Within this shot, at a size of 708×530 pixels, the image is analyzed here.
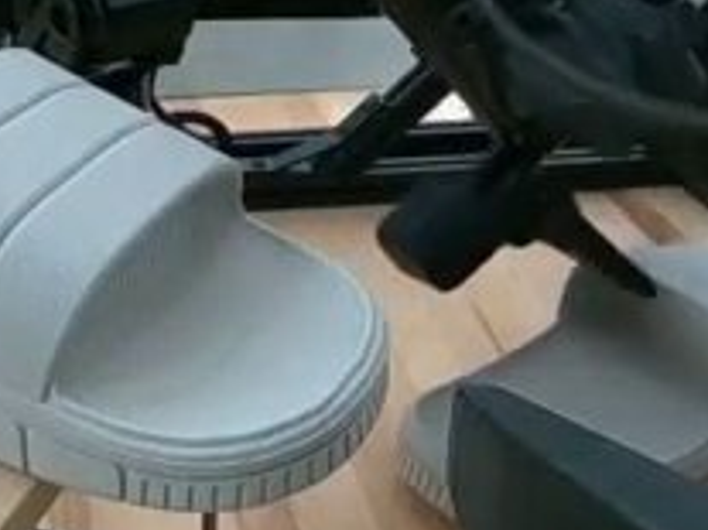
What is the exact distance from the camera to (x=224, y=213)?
0.906ft

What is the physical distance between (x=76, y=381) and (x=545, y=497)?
0.527 feet

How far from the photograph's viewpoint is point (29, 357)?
8.99 inches

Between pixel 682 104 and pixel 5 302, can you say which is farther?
pixel 682 104

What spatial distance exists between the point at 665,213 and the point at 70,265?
1.755 ft

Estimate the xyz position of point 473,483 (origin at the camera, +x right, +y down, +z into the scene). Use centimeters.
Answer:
(1.0, 2.0, 10.5)

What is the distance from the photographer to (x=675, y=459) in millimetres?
477

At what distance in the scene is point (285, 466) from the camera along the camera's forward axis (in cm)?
23.6

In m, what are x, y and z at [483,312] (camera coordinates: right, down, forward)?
(0.063, 0.024, 0.600)

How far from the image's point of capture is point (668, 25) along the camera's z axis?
43.4cm

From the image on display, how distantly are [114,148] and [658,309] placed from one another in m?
0.317

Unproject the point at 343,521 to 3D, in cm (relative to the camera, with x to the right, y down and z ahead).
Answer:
(-0.6, 10.3, 45.5)

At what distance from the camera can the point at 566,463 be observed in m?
0.091

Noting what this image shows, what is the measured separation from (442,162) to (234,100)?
0.564 ft

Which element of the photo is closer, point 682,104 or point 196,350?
point 196,350

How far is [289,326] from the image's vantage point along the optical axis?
0.268m

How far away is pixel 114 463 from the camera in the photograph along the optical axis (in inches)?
8.99

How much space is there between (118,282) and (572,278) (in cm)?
33.5

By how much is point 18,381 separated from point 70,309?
0.76 inches

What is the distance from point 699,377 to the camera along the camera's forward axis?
50.3 cm
